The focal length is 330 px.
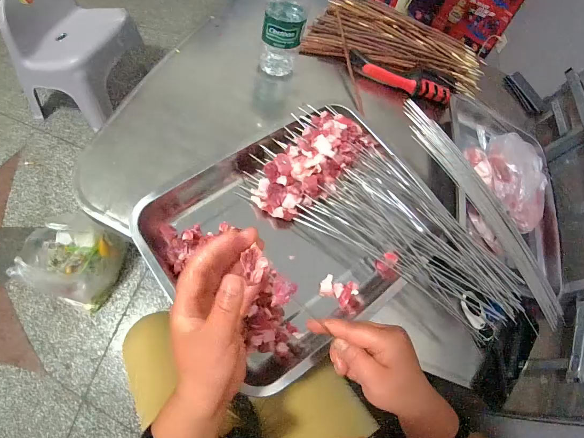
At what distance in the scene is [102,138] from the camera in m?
0.44

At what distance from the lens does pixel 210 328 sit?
0.698 feet

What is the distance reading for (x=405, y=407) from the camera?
23.4 cm

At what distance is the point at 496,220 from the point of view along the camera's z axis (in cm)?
43.5

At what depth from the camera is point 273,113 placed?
1.897 feet

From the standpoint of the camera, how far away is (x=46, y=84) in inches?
33.68

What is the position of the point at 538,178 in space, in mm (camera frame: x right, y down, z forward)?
(408, -74, 425)

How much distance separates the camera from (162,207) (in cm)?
40.0

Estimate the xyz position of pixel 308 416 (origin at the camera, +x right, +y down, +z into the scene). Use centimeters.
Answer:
(2.8, 25.9, 37.6)

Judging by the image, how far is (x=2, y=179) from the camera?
862 mm

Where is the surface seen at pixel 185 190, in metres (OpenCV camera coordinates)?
(-0.140, -0.039, 0.417)

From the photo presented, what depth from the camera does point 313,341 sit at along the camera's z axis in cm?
36.3

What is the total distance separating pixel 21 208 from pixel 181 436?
41.82 inches
